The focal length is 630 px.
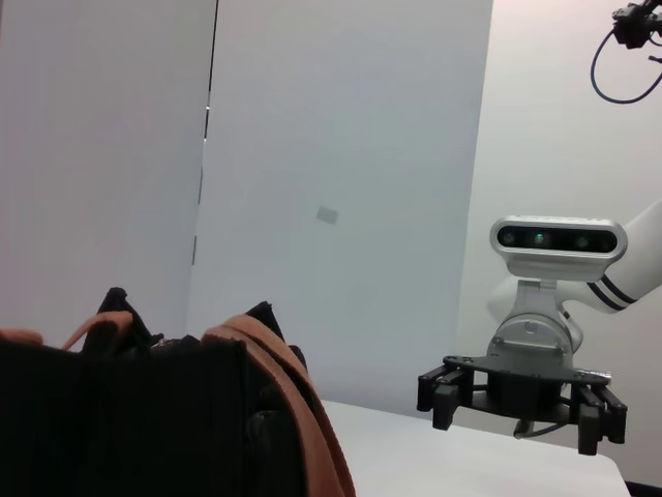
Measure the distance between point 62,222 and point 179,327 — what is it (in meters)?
0.328

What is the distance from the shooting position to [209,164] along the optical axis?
98.0 cm

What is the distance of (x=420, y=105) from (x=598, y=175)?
1.616m

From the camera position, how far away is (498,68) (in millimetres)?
2311

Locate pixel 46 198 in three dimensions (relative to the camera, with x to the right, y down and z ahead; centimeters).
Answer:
(-29.2, -5.6, 66.7)

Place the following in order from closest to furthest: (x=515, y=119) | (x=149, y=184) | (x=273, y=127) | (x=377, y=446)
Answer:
(x=377, y=446) → (x=149, y=184) → (x=273, y=127) → (x=515, y=119)

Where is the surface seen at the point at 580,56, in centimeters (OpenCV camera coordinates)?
(90.7, -69.1, 224.9)

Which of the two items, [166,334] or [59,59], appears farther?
[166,334]

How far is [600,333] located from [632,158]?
0.634 metres

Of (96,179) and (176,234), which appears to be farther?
(176,234)

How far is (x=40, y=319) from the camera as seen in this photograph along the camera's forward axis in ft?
2.260

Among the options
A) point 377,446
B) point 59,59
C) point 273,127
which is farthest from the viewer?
point 273,127

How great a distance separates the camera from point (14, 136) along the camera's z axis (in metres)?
0.617

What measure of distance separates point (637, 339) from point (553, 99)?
90.0 cm

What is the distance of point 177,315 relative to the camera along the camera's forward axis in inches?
38.24

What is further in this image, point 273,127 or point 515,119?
point 515,119

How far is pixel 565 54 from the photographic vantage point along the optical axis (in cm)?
225.8

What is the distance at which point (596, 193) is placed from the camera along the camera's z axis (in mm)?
2294

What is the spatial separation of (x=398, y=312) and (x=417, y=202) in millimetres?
163

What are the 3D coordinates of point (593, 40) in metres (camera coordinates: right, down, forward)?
(0.944, -0.741, 2.234)

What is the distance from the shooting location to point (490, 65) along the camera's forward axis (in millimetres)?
2313

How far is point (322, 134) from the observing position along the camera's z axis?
0.943m

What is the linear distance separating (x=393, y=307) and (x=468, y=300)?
4.948 ft
